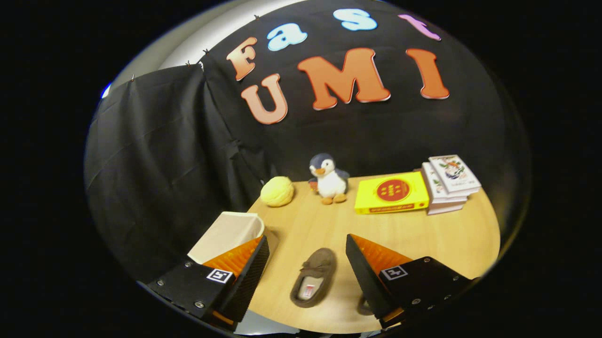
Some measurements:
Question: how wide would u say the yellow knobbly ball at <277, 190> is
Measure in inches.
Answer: Something like 6.1 in.

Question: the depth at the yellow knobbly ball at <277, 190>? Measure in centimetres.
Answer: I'd estimate 70.4 cm.

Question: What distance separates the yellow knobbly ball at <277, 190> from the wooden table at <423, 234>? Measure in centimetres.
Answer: I get 63.3 cm.

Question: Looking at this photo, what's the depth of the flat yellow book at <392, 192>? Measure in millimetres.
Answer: 523 mm from the camera.

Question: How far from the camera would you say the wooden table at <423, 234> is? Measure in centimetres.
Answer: Depth: 35.3 cm.

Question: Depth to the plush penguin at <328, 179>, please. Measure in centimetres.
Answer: The depth is 62.9 cm.

